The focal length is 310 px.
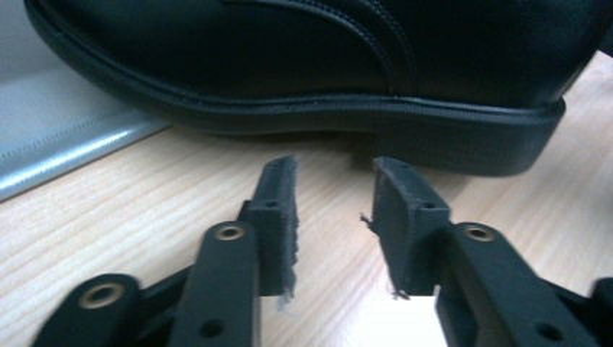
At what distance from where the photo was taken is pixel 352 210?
0.18 m

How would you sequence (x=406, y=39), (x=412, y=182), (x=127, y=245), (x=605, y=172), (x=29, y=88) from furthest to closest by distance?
(x=605, y=172) > (x=29, y=88) > (x=127, y=245) > (x=406, y=39) > (x=412, y=182)

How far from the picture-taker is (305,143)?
20.3 centimetres

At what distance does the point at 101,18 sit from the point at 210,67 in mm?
55

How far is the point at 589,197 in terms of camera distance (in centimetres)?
21.1

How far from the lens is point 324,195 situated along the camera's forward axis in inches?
7.21

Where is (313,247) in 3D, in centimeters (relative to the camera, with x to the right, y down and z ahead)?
(0.3, 3.9, 16.4)

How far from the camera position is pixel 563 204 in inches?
8.04

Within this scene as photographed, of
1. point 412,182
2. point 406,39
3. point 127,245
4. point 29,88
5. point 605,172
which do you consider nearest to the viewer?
point 412,182

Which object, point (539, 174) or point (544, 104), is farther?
point (539, 174)

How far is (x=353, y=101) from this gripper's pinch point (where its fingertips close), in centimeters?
5.3

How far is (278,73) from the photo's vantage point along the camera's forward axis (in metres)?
0.14

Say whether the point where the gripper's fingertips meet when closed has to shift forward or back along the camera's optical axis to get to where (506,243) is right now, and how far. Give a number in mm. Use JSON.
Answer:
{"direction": "back", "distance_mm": 43}

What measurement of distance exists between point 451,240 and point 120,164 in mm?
174

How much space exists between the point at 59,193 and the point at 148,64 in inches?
3.25

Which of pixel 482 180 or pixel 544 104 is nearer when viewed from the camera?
pixel 544 104

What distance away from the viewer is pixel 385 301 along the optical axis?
0.506 feet

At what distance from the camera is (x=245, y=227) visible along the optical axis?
0.07 metres

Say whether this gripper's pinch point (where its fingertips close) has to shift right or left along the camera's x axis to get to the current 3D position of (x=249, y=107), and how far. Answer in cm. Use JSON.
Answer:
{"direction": "left", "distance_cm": 3.7}

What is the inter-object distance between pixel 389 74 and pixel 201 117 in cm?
9.1

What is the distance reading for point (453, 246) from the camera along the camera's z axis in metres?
0.07

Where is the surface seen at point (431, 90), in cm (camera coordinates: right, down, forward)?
(5.6, -3.7, 14.0)

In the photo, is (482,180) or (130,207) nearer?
(130,207)

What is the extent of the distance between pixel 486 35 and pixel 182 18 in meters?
0.13

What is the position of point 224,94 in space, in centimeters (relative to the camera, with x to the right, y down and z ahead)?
(-4.0, -3.8, 15.2)

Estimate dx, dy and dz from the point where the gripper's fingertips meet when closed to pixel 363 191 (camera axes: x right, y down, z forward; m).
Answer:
(0.025, 0.003, 0.075)

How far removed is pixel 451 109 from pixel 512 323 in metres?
0.11
